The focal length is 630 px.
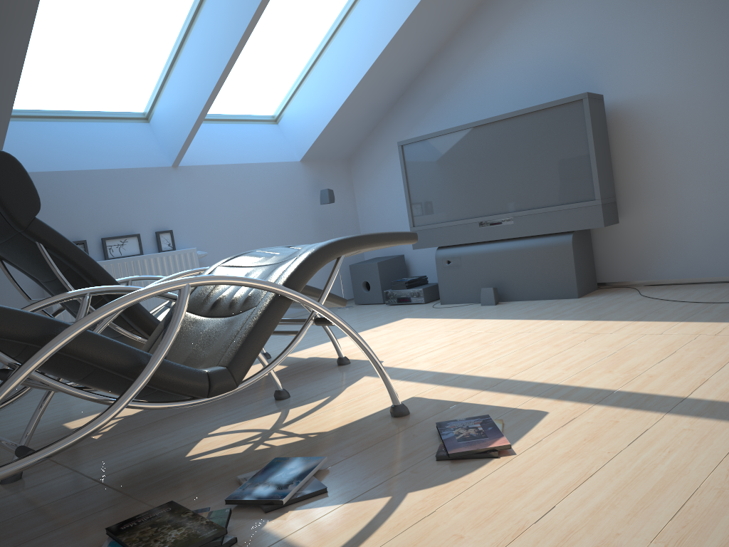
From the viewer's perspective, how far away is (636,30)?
4.50 metres

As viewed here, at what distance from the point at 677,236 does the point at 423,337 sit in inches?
80.2

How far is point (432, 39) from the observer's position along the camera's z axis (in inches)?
216

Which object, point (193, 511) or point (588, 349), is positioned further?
point (588, 349)

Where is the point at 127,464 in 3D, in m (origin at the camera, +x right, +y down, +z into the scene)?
(-0.88, 0.71, 2.36)

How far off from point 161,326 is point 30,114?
321 cm

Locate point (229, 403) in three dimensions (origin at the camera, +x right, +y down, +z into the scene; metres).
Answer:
(-0.65, 0.63, 3.05)

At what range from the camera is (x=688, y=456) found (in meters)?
1.69

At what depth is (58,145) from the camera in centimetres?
480

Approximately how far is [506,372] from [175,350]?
4.73 feet

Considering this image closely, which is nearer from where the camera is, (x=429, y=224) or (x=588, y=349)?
(x=588, y=349)

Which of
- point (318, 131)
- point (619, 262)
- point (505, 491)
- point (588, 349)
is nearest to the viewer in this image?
point (505, 491)

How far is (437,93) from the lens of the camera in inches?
228

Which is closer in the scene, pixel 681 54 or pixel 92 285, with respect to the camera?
pixel 92 285

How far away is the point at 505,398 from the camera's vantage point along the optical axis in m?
2.45

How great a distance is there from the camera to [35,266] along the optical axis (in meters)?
2.75

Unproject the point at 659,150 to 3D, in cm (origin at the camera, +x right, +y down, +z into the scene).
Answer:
(211, -88, 451)

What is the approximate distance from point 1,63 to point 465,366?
3.11 meters

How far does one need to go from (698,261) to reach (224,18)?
3.75 metres

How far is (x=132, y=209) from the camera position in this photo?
504 cm

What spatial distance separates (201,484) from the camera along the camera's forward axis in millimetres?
2029

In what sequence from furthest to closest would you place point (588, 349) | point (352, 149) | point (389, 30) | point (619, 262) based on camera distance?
point (352, 149)
point (389, 30)
point (619, 262)
point (588, 349)

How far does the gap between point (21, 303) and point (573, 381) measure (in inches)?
149
